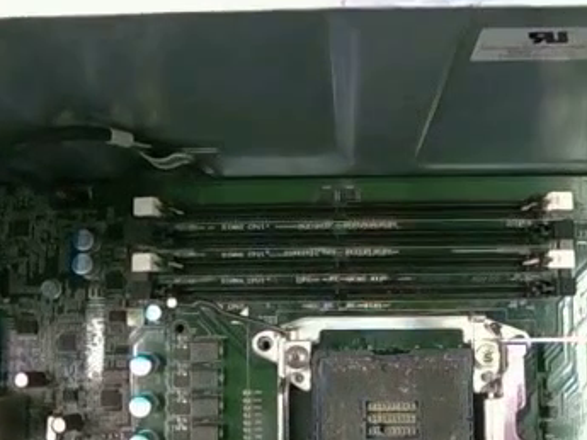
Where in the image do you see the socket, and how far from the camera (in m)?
[388,417], 0.240 m

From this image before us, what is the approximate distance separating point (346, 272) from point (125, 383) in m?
0.09

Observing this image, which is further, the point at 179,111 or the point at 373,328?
the point at 373,328

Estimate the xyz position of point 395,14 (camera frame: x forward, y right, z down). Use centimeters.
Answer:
(11.4, 1.7, -3.4)

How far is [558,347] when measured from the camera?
24.2cm

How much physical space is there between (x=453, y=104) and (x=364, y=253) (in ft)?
0.26

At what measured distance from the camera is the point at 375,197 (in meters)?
0.26

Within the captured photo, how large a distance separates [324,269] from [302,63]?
107 millimetres

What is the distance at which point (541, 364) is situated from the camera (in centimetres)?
24.1

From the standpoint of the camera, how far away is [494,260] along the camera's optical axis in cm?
24.7

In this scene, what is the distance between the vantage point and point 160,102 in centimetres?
19.0

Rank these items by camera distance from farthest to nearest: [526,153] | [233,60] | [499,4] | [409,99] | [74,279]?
[74,279]
[526,153]
[409,99]
[233,60]
[499,4]

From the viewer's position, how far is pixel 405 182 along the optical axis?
0.26 meters

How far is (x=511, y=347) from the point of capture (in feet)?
0.79

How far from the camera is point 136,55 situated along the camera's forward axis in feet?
0.52

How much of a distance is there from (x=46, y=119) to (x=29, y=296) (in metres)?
0.09

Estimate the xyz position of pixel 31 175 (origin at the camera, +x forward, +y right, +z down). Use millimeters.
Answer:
(256, -96, -16)

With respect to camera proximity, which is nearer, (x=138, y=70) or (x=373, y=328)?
(x=138, y=70)
